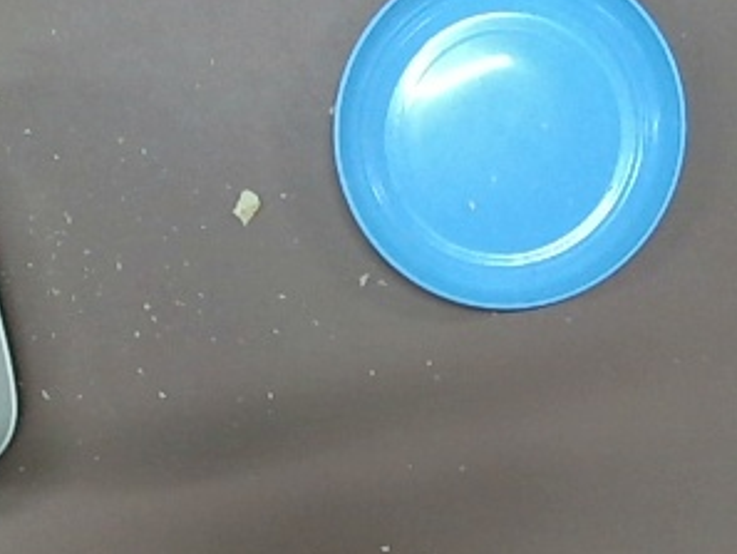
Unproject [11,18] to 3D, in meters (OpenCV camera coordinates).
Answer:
(-0.204, -0.147, 0.549)

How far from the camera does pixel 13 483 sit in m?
0.58

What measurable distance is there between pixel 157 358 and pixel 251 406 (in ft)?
0.21

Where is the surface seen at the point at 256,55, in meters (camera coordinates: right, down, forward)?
(-0.064, -0.127, 0.557)

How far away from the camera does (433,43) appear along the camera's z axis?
55.0 centimetres

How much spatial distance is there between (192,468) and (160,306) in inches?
3.97

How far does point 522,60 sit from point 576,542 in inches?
11.58

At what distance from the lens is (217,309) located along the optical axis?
57.1 cm

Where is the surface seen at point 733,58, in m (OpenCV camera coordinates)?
(0.213, -0.127, 0.569)

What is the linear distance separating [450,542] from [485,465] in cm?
5.3

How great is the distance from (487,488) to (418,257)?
0.15 metres

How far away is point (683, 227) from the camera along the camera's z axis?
578 mm

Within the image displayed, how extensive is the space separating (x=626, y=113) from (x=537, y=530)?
0.26m

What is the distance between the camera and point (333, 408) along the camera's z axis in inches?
22.86

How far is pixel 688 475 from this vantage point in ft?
1.95

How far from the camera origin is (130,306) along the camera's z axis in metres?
0.57

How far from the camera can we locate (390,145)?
55.5 cm

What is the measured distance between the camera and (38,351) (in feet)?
1.87
